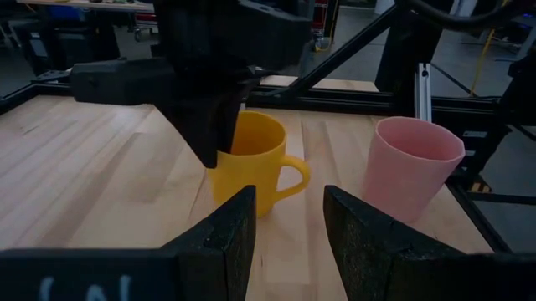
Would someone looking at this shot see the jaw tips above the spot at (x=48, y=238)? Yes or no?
Yes.

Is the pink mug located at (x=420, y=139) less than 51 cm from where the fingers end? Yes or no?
Yes.

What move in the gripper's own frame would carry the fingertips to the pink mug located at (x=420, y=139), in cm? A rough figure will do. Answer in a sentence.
Measured from the fingertips in gripper coordinates, the pink mug located at (x=420, y=139) lies 17 cm to the right, 4 cm down and 21 cm forward.

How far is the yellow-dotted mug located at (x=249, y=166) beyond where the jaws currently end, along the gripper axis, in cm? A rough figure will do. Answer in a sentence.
The approach-axis offset between the TCP and the yellow-dotted mug located at (x=249, y=166) is 14 cm.

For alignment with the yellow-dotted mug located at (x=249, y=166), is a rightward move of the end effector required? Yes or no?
No.

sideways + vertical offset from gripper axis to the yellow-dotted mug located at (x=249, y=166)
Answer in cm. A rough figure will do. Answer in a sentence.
The alignment correction needed for the yellow-dotted mug located at (x=249, y=166) in gripper coordinates is 3 cm to the left and 4 cm down.

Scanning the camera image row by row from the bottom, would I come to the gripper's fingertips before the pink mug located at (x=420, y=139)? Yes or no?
Yes.

